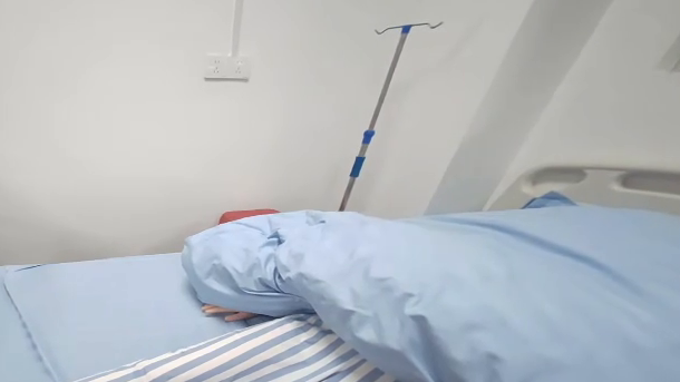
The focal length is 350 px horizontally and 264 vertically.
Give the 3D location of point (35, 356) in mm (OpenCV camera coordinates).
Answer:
(-539, 408, 442)

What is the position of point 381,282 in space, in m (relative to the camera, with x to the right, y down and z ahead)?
(0.059, 0.167, 0.540)

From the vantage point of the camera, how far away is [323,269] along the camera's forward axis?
0.579 metres

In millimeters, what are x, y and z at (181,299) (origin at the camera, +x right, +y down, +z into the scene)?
(-350, 343, 764)

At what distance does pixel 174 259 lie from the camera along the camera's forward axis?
0.974 metres

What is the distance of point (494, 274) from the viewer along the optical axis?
0.570 m

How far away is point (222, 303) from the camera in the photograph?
0.728 meters

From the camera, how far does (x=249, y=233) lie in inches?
30.29

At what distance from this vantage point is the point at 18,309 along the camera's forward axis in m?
0.556

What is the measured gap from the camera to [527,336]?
452mm

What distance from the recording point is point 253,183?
1453 mm

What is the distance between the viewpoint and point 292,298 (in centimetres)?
68.0
